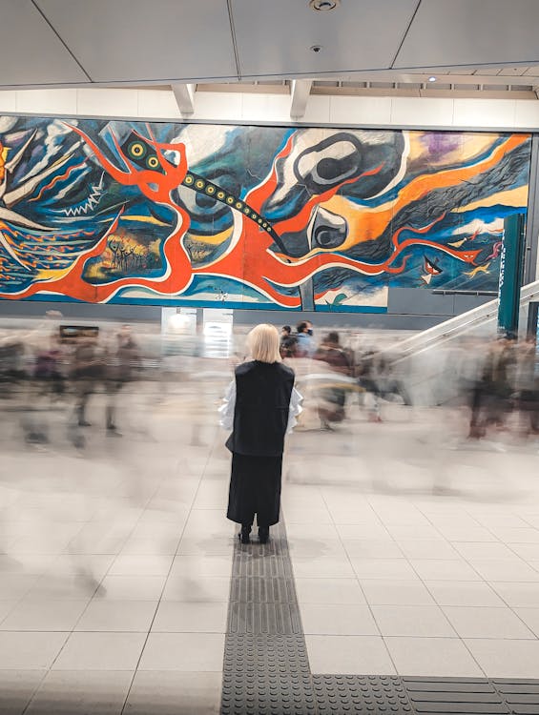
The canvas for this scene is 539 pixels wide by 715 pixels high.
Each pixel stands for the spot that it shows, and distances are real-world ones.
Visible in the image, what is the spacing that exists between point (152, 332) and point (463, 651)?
6.64m

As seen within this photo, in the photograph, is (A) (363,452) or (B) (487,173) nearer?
(A) (363,452)

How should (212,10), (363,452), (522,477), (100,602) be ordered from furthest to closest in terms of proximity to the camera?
(363,452), (522,477), (100,602), (212,10)

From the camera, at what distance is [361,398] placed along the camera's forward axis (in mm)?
8609

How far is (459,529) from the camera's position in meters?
4.28

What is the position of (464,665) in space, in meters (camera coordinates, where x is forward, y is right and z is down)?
(2.56, 0.85, 1.35)

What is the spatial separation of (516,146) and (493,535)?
12288mm

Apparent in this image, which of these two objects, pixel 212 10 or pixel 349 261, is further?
pixel 349 261

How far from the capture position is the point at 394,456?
6773mm

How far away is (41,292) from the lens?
14.0 m

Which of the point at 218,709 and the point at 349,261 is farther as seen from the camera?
the point at 349,261

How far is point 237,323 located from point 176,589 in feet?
36.1

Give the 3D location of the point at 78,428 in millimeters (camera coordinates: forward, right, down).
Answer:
(7535, -2462, 917)

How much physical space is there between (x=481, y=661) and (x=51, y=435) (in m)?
5.73

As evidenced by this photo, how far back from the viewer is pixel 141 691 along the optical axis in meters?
2.32

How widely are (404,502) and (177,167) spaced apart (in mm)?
11115

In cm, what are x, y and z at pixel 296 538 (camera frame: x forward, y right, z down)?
(403, 18, 125)

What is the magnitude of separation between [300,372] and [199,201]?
23.7 ft

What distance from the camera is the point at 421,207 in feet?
45.6

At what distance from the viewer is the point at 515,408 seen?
8.80m

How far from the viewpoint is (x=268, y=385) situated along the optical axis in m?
3.76

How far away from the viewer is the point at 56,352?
273 inches

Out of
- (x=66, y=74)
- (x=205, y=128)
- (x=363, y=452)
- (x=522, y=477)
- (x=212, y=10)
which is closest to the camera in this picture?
(x=212, y=10)
